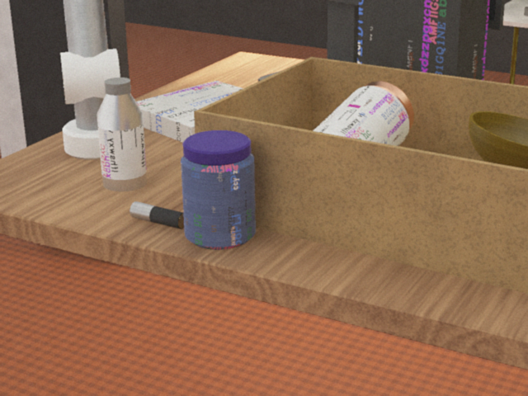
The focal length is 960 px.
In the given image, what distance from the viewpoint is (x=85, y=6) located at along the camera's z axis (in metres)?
1.216

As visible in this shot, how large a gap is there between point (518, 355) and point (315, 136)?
0.952ft

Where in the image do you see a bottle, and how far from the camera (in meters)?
(121, 138), 1.115 meters

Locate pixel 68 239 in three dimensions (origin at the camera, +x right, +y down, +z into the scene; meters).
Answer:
(-0.215, 0.046, 1.053)

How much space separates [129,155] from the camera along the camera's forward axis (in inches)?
44.33

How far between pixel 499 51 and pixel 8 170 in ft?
10.914

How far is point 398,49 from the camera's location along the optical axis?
49.36 inches

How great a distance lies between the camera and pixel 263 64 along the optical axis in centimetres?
166.0

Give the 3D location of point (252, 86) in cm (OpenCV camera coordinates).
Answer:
(-1.3, -13.0, 111.6)

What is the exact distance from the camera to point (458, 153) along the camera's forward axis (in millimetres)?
1165

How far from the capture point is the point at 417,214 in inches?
36.55

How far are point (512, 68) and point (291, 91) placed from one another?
62.14 inches

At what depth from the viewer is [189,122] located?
1289 millimetres

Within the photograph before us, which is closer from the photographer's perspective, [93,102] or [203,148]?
[203,148]

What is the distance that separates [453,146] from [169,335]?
1.206m

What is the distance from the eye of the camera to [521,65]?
4.160m

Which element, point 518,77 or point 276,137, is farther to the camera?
point 518,77

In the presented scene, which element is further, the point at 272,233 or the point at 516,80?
the point at 516,80
